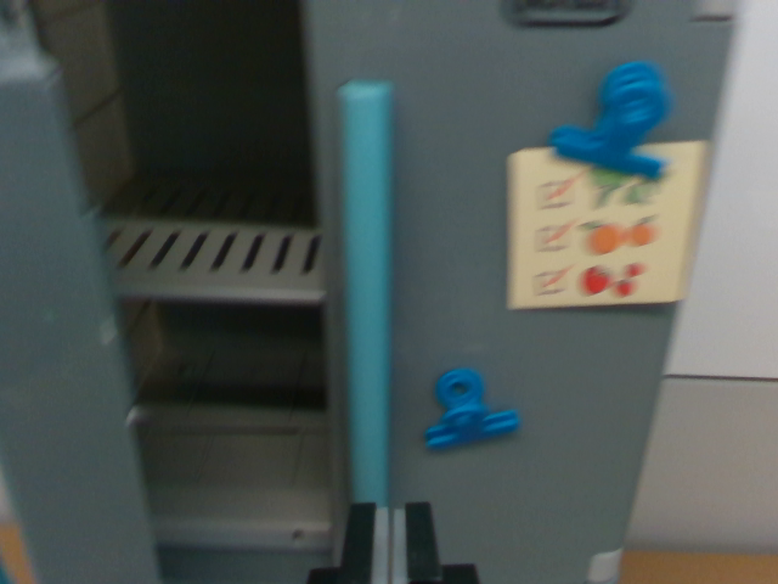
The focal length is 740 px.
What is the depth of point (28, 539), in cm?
26.9
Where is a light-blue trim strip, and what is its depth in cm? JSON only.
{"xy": [366, 100], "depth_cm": 29.6}
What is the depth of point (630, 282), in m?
0.348
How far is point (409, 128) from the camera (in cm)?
31.3
